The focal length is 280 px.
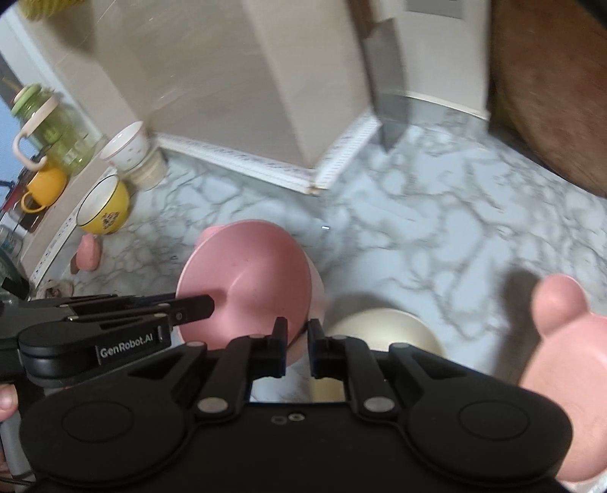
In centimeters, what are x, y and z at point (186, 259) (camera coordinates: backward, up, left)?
(-38.7, -0.3, 16.0)

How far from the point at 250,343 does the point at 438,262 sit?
0.26 metres

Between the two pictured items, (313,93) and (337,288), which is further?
(337,288)

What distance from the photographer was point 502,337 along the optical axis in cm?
22.0

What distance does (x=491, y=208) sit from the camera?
292mm

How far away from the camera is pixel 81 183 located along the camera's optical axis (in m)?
0.47

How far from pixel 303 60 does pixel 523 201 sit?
12.63 inches

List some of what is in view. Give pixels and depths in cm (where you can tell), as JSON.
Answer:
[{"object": "cream bowl", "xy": [383, 334]}, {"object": "yellow bowl", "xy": [104, 209], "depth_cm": 41.9}, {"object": "green jar", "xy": [49, 129]}, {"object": "cream cup", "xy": [150, 172], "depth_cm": 49.3}, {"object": "pink bear-eared plate", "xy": [562, 364]}, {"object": "beige box", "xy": [266, 95], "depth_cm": 23.1}]

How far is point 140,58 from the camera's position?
276mm

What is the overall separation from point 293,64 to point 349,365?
0.24 meters

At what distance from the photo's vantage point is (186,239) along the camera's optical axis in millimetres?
408

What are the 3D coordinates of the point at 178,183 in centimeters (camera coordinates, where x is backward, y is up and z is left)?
(-49.8, 14.2, 22.9)

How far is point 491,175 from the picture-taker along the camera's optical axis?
313mm

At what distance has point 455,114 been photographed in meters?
0.33

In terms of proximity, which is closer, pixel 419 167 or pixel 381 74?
pixel 381 74

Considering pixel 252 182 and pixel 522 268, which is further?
pixel 252 182

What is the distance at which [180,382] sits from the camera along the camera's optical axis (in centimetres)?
6.5

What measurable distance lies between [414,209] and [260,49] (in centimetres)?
24.9
